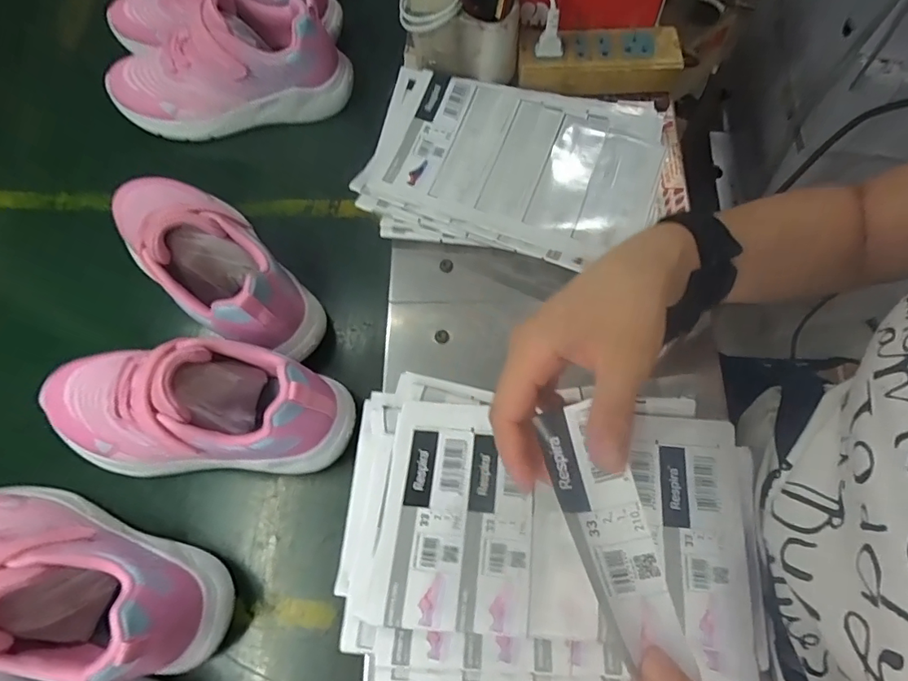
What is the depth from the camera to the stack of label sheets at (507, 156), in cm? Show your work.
Opposite edges: (359, 172), (655, 220)
Physical size across the line of sight ≈ 27.0 cm
Size in pixels = √((655 − 359)² + (220 − 172)²) = 300 px
Focal length ≈ 510 px
Depth = focal length × physical size / size in pixels = 510 × 27.0 / 300 = 45.9 cm
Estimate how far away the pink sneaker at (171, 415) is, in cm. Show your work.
Opposite edges: (42, 411), (355, 403)
Physical size across the line of sight ≈ 22.7 cm
Size in pixels = √((355 − 42)² + (411 − 403)²) = 313 px
Depth = focal length × physical size / size in pixels = 510 × 22.7 / 313 = 37.0 cm
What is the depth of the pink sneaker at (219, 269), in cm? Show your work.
Opposite edges: (127, 181), (307, 356)
Physical size across the line of sight ≈ 20.2 cm
Size in pixels = √((307 − 127)² + (356 − 181)²) = 251 px
Depth = focal length × physical size / size in pixels = 510 × 20.2 / 251 = 41.0 cm
